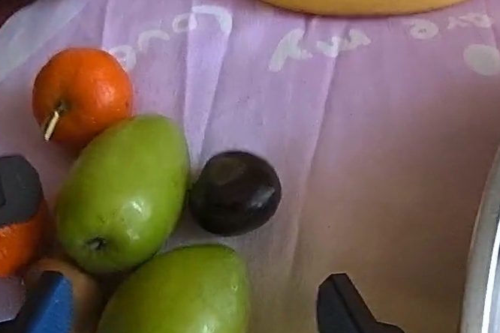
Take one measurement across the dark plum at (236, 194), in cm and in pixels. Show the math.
Actual size ≈ 2.6 cm
Edges: (197, 175), (274, 214)
Apparent size = √((274 - 197)² + (214 - 175)²) = 86 px
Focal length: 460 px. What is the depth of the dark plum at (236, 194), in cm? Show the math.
Distance = focal length × actual size / apparent size = 460 × 2.6 / 86 = 13.9 cm
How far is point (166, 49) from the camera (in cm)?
18.6
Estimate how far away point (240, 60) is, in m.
0.180
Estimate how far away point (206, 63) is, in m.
0.180
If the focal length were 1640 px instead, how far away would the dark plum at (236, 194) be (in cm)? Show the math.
Distance = focal length × actual size / apparent size = 1640 × 2.6 / 86 = 49.6 cm
